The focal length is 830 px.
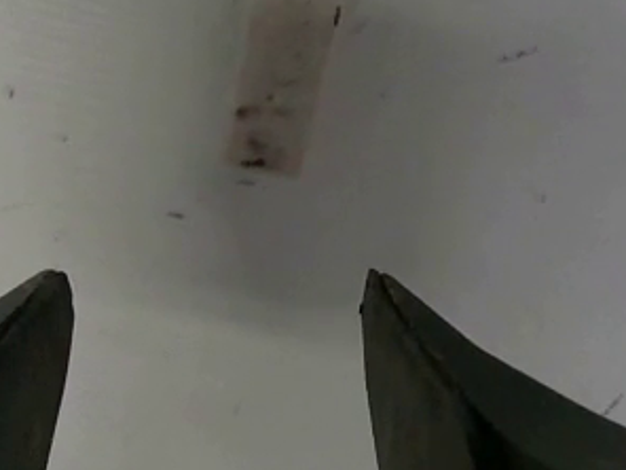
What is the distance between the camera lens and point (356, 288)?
230mm

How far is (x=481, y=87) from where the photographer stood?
0.19m

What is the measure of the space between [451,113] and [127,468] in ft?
0.54

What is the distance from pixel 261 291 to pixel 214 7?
0.271 ft

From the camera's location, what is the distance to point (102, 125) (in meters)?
0.20

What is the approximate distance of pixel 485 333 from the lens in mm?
239

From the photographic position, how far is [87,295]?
0.23 m

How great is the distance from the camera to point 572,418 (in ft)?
0.29

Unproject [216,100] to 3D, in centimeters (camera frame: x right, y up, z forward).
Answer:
(-2.3, 3.2, 19.6)

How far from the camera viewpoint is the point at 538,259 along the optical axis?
22.3cm

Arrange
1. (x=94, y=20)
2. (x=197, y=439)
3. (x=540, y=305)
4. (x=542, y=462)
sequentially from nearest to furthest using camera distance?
(x=542, y=462) → (x=94, y=20) → (x=540, y=305) → (x=197, y=439)

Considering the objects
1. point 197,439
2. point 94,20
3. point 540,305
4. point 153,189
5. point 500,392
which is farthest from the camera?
point 197,439

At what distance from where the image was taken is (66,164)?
0.677 feet

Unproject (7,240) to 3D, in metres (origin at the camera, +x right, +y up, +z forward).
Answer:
(-0.084, -0.001, 0.221)

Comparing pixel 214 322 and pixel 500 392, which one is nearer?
pixel 500 392

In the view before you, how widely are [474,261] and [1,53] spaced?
131 mm

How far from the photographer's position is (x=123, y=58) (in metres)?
0.19

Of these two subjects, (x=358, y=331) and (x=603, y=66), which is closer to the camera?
(x=603, y=66)

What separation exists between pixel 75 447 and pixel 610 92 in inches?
7.70

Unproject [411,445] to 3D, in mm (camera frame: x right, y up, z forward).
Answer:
(13, -27, 110)

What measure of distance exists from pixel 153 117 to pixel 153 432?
0.12 m

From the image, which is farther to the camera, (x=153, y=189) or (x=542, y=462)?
(x=153, y=189)

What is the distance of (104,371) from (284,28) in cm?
12.4
